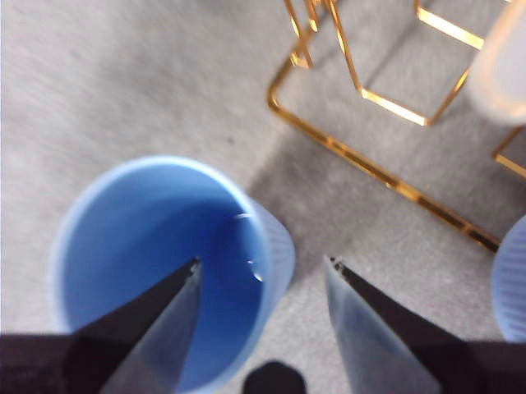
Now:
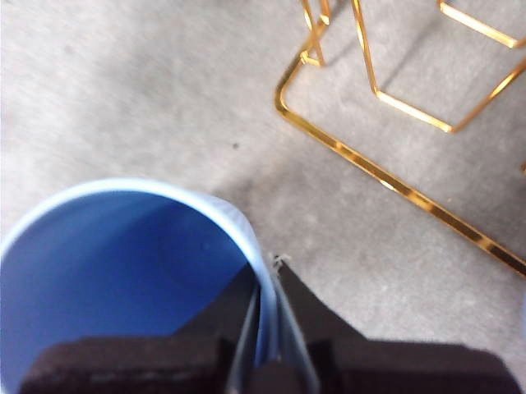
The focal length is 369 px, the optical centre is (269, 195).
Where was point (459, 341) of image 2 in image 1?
[439, 317]
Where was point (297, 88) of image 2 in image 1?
[287, 87]
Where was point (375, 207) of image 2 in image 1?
[359, 194]
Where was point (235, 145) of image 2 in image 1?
[230, 140]
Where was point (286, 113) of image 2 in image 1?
[278, 111]
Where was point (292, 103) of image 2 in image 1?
[284, 101]
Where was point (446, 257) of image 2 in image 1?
[425, 239]
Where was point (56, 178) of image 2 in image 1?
[62, 174]
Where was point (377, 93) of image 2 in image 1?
[360, 90]
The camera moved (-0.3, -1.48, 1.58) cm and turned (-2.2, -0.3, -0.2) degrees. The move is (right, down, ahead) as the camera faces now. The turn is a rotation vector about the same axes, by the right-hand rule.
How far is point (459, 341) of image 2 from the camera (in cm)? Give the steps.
Match in image 1: (439, 317)
Lens distortion: small
With the camera's turn undone = (439, 317) rotated by (2.2, 0.3, 0.2) degrees = (439, 302)
Parallax in y = 302 - 341 = -39 px
Pixels from centre = 302 - 195 = 107 px
Depth = (focal length * move down - pixels from centre * move ahead) / parallax = (369 * (-1.48) - 107 * 1.58) / (-39) = (-546.12 - 169.06) / (-39) = -715.18 / (-39) = 18.3 cm
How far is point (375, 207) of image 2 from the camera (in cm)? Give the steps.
Match in image 1: (359, 194)
Lens distortion: small
With the camera's turn undone = (359, 194) rotated by (2.2, 0.3, 0.2) degrees = (361, 180)
Parallax in y = 180 - 207 = -27 px
Pixels from centre = 180 - 195 = -15 px
Depth = (focal length * move down - pixels from centre * move ahead) / parallax = (369 * (-1.48) - (-15) * 1.58) / (-27) = (-546.12 - (-23.7)) / (-27) = -522.42 / (-27) = 19.3 cm
